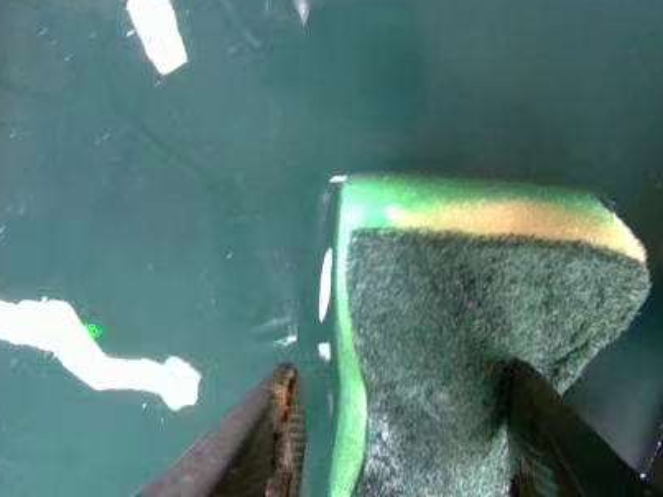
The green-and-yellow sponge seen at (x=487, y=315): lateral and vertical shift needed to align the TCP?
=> Aligning the claw with the green-and-yellow sponge seen at (x=487, y=315) in the end effector's frame takes 1.4 cm to the right and 1.7 cm up.
